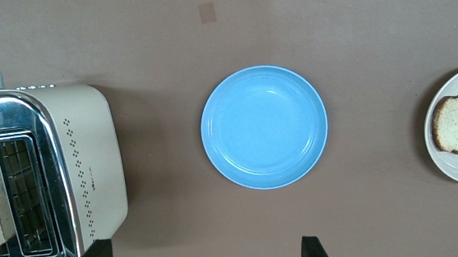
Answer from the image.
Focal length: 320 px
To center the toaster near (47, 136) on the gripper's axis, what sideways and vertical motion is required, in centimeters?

left 19.1, up 3.2

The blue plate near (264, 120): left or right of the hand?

right

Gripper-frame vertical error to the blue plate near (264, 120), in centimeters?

up 3.8

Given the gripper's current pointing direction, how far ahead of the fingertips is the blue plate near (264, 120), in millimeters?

354

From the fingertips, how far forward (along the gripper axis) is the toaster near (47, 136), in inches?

7.4

